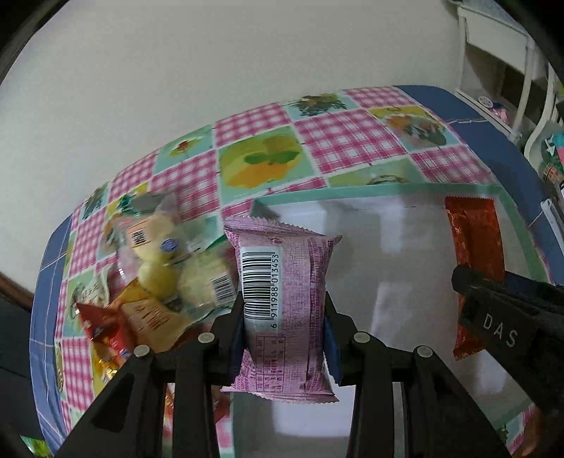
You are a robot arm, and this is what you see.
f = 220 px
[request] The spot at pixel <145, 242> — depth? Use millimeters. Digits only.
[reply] 196
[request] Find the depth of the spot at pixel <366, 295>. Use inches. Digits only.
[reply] 6.4
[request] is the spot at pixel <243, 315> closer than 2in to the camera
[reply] No
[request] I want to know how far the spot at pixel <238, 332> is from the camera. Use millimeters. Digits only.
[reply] 83
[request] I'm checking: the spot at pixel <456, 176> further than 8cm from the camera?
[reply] Yes
